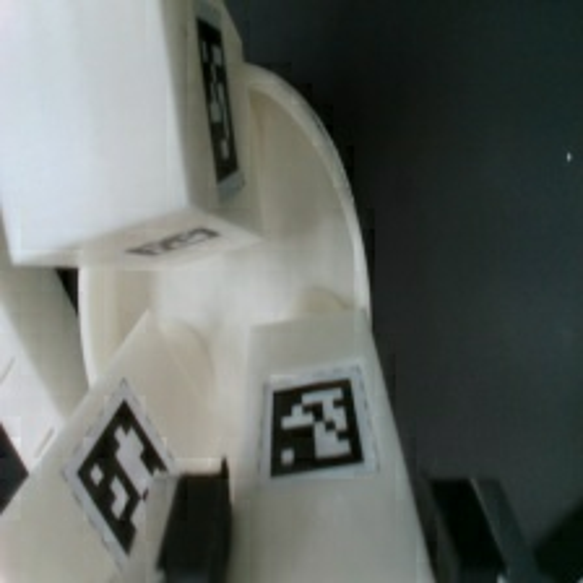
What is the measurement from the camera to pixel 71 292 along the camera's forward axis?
17.8 centimetres

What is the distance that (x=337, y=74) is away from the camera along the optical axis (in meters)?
0.16

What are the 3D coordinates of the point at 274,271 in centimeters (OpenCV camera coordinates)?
(-0.8, -0.3, 16.1)

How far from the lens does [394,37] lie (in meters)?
0.15

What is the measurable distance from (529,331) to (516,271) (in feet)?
0.05

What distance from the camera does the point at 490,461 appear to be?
17.3 centimetres

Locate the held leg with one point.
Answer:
(318, 430)

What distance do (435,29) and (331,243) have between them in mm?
58

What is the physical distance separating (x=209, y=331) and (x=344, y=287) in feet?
0.18

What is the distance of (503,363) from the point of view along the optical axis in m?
0.17

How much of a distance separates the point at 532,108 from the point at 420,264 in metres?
0.05

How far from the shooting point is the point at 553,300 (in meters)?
0.16

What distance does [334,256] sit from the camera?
0.502 feet

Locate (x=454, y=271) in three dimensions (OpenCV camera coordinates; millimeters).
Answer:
(63, -3, 163)

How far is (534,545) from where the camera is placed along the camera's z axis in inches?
6.94
